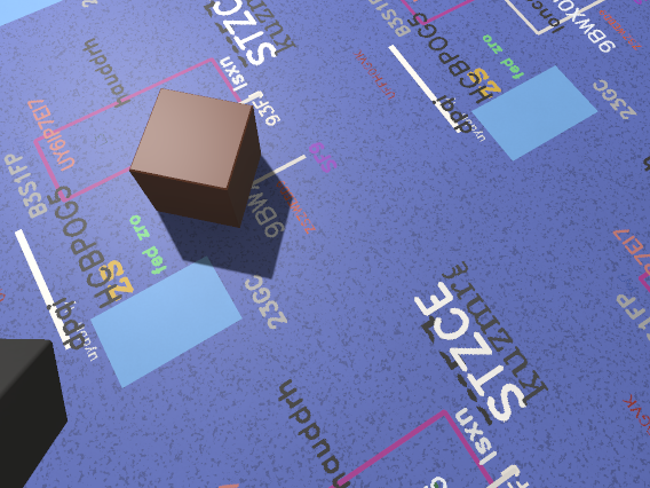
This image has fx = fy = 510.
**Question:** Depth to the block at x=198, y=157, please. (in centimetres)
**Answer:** I'd estimate 16.7 centimeters.

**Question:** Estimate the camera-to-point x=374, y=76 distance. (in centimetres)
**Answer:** About 22.1 centimeters.

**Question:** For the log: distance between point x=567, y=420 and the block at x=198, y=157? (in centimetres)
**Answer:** It comes to 15.3 centimeters.

